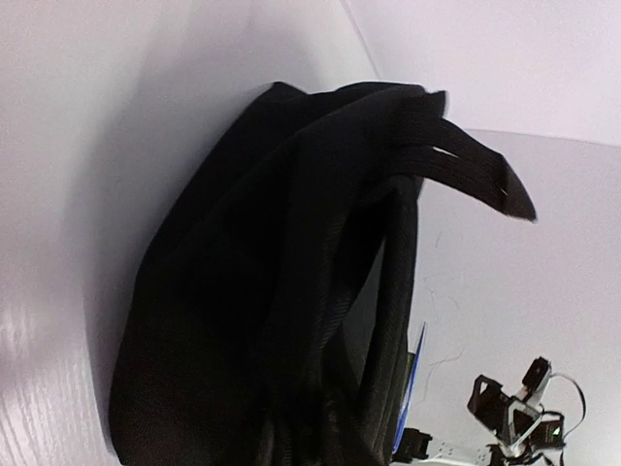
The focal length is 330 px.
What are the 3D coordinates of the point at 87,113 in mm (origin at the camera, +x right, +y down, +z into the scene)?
(-73, -39, 92)

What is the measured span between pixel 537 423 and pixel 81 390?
0.542 metres

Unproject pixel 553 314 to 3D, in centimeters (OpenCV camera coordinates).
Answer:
(66.6, 23.1, 68.1)

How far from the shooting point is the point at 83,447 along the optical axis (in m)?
0.088

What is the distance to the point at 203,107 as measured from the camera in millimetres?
146

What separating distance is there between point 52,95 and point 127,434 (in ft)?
0.400

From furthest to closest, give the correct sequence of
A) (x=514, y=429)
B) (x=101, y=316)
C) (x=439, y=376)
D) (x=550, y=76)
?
(x=439, y=376)
(x=550, y=76)
(x=514, y=429)
(x=101, y=316)

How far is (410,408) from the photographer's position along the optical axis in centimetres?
81.8

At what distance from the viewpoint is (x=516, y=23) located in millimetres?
342

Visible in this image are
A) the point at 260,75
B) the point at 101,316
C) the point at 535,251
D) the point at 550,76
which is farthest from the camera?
the point at 535,251

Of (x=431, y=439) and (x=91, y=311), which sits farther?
(x=431, y=439)

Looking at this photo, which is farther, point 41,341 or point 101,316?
point 101,316

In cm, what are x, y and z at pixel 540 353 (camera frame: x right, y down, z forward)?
(64.2, 34.2, 68.5)

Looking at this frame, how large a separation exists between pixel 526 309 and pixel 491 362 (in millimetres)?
171

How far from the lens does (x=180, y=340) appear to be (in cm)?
10.7

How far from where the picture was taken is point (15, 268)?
0.236ft

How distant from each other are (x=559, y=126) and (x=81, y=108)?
0.934 meters

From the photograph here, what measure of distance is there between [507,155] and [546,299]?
0.397 metres

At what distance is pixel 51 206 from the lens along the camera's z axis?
0.273 ft

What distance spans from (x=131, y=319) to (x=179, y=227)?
4.2cm

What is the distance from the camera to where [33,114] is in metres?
0.073

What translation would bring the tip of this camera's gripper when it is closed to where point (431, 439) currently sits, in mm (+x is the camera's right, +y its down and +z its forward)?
(297, 439, 522)

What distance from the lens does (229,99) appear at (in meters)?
0.164

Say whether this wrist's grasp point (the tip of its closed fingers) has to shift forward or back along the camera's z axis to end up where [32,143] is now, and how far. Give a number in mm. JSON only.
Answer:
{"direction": "back", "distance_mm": 19}

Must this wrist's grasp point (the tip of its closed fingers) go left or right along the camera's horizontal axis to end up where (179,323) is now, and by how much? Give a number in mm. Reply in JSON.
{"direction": "left", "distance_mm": 44}

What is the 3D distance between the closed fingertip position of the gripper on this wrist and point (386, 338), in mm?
31
